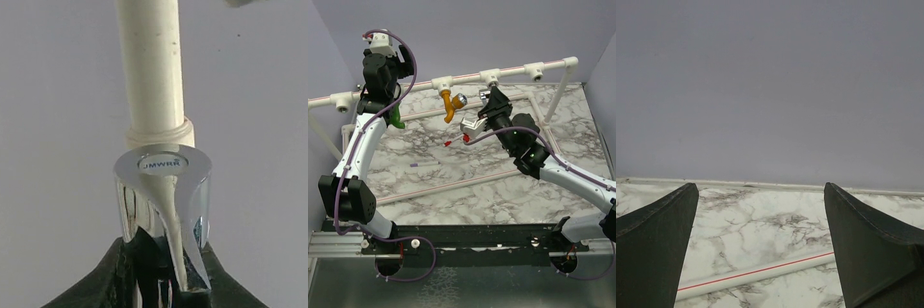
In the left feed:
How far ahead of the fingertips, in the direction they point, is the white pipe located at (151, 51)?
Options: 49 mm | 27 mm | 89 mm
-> 49 mm
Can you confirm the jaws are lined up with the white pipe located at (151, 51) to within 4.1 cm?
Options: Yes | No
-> No
